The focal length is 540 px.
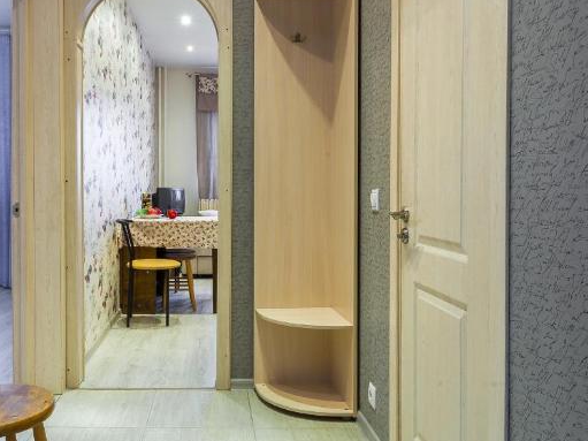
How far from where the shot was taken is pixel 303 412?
105 inches

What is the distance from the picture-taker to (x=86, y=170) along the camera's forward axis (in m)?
3.47

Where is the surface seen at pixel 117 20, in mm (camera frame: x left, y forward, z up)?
(1573, 4559, 1783)

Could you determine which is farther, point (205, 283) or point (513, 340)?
point (205, 283)

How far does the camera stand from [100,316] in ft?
12.5

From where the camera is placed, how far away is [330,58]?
287 cm

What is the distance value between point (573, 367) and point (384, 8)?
1.57m

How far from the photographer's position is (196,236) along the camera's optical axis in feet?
15.5

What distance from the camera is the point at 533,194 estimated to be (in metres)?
1.26

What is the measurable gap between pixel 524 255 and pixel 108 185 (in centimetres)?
370

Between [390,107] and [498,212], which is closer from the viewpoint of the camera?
[498,212]

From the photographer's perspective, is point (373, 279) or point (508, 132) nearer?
point (508, 132)

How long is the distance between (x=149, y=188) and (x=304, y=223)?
4556mm

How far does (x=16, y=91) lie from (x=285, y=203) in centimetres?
152

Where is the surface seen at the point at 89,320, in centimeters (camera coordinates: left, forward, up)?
(135, 340, -65)

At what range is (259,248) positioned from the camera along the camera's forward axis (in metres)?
2.85

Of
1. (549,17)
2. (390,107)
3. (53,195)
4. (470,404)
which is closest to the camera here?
(549,17)

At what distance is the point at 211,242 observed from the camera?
4.80 metres

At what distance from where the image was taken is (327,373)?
297 cm

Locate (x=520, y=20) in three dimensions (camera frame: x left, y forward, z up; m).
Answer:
(-0.50, 1.28, 0.45)

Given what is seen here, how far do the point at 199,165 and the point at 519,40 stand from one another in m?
6.65

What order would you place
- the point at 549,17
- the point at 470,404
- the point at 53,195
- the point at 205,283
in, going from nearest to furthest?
the point at 549,17 < the point at 470,404 < the point at 53,195 < the point at 205,283

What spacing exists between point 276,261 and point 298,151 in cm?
59
